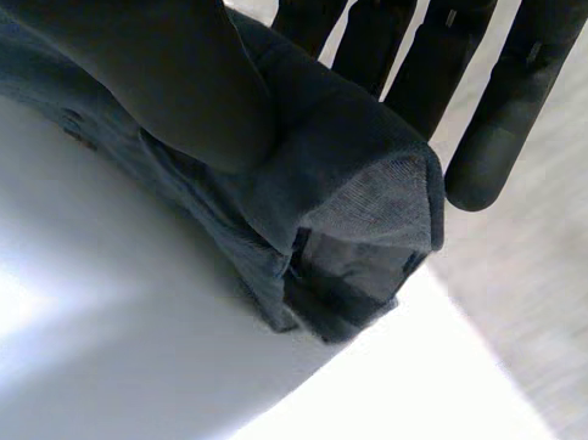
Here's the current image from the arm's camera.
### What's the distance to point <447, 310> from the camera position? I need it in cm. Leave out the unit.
56.5

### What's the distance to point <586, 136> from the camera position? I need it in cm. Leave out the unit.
48.0

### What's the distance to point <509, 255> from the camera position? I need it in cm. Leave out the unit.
53.2

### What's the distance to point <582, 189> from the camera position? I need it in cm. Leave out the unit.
48.6

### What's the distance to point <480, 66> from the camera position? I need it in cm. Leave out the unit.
52.7

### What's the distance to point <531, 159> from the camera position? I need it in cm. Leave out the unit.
51.0

